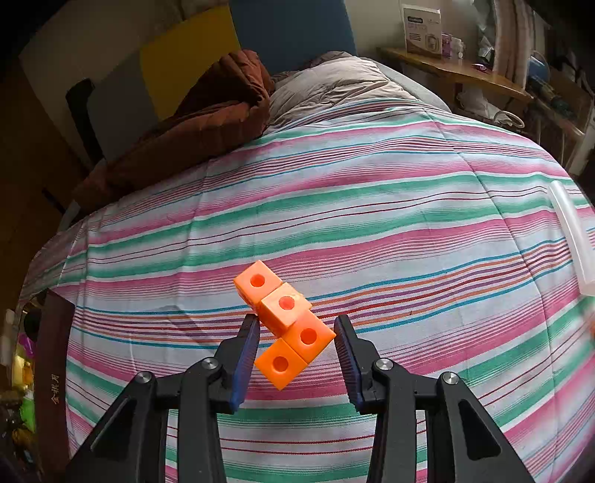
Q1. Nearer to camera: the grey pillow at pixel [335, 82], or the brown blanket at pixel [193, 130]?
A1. The brown blanket, I think.

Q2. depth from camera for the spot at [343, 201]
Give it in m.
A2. That's 0.203 metres.

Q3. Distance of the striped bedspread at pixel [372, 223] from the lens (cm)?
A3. About 18.5 centimetres.

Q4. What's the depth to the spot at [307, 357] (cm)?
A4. Estimated at 10.2 centimetres.

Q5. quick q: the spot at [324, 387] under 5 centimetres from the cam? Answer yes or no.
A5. no

